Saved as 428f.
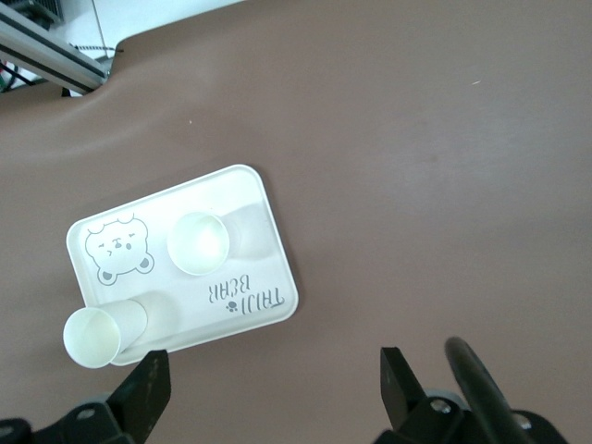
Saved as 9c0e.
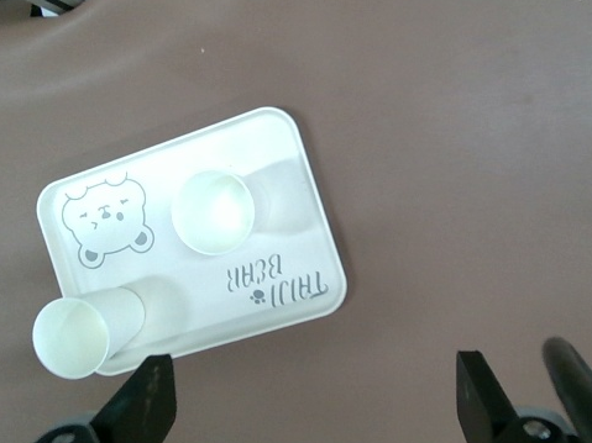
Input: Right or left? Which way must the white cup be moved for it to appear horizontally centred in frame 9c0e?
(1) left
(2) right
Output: 2
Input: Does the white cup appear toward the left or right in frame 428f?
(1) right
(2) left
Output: 2
